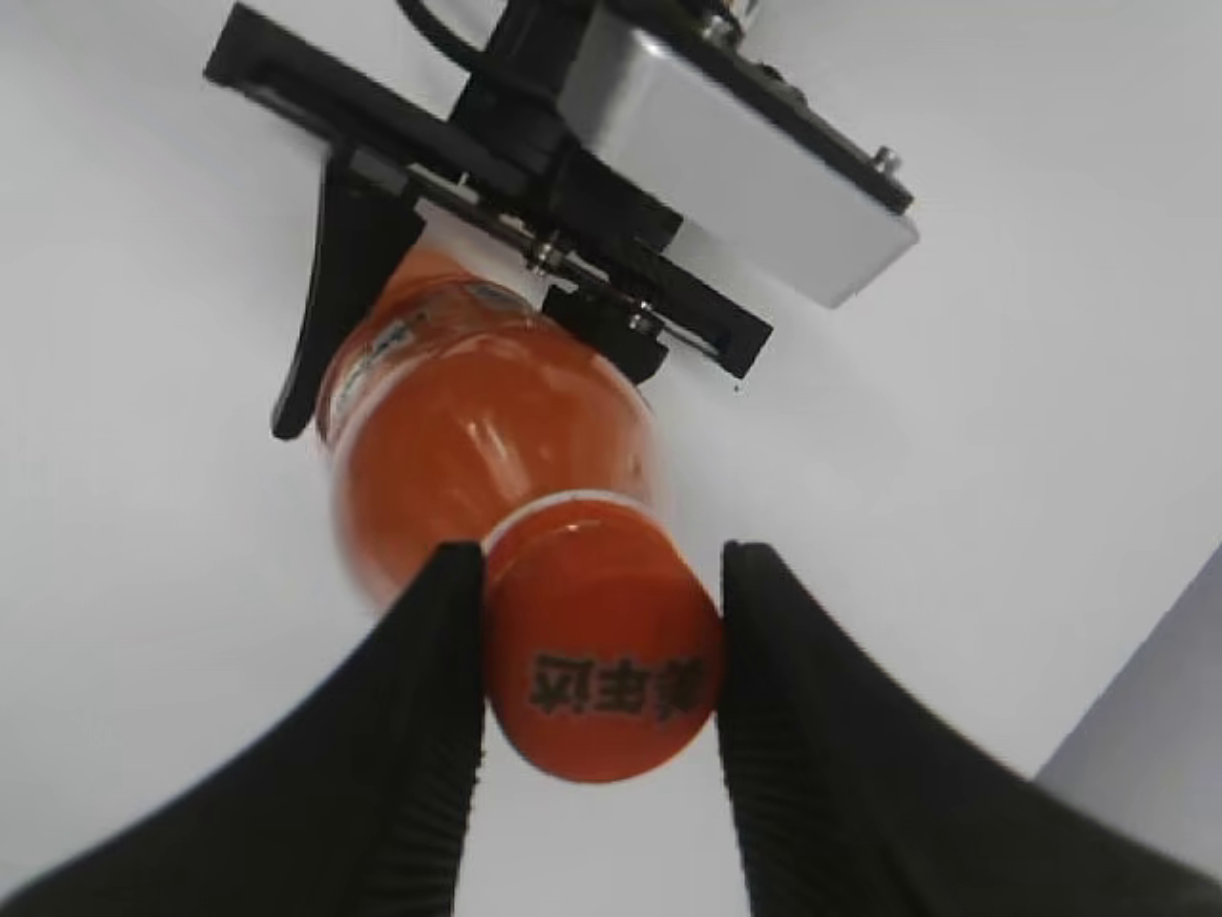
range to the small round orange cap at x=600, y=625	4 inches
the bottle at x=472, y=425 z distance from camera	6 inches
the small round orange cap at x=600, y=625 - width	1 inch
